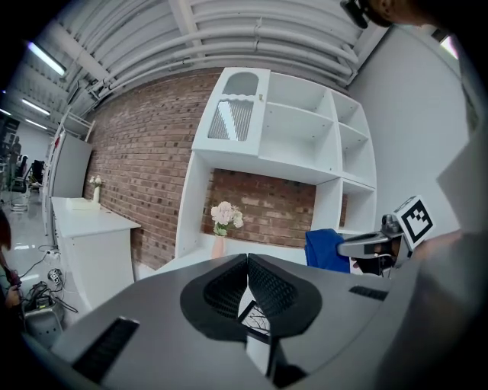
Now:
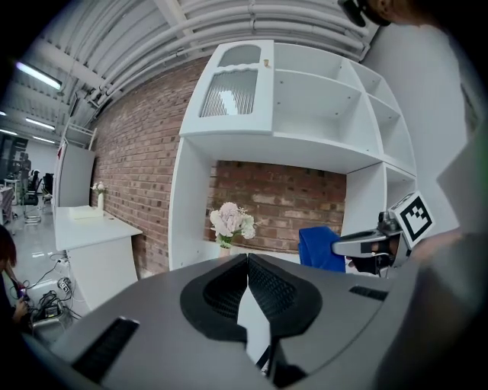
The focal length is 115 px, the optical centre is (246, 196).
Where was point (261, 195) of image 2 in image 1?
[248, 198]
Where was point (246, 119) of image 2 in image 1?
[242, 144]
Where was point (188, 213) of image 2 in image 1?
[192, 208]
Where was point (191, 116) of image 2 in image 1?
[201, 135]
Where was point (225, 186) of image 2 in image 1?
[219, 189]
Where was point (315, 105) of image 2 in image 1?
[296, 130]
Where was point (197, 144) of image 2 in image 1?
[204, 157]
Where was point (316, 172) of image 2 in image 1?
[292, 182]
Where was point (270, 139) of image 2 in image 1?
[257, 159]
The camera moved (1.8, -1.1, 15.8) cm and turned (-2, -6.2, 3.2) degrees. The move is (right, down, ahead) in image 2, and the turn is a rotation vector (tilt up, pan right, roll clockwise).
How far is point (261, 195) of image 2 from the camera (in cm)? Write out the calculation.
In image 1: (248, 198)
Lens distortion: small
Without the rotation = (248, 198) rotated by (2, 6.2, -3.2) degrees = (261, 194)
Shift in y = 194 − 195 = -1 px, too small to triangulate
Estimated depth ≈ 60.4 cm
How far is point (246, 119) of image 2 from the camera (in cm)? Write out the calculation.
In image 1: (242, 144)
Lens distortion: too large to triangulate
Estimated depth ≈ 29.5 cm
